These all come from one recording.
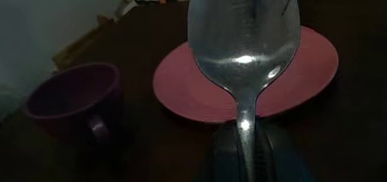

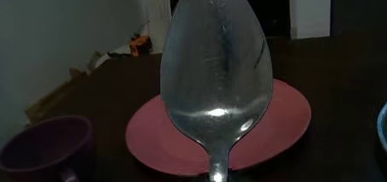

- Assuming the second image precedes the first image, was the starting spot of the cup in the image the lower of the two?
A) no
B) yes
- B) yes
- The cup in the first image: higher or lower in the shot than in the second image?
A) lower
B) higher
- B) higher
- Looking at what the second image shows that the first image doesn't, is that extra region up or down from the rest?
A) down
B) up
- B) up
